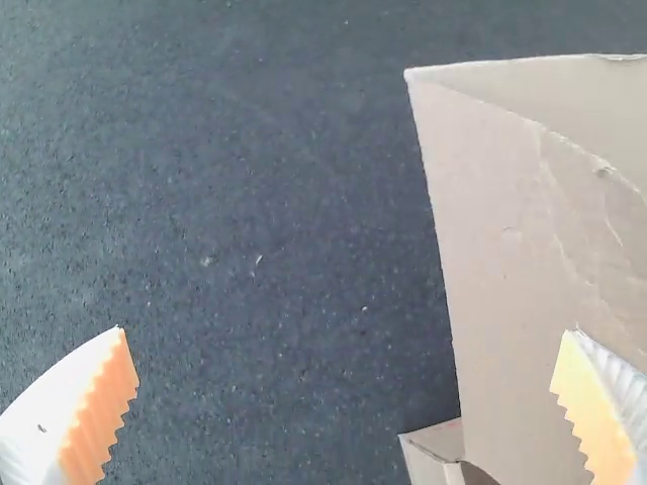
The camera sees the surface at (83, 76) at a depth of twenty-eight centimetres.
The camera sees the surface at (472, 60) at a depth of thirty-one centimetres.
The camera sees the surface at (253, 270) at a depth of twenty-seven centimetres.
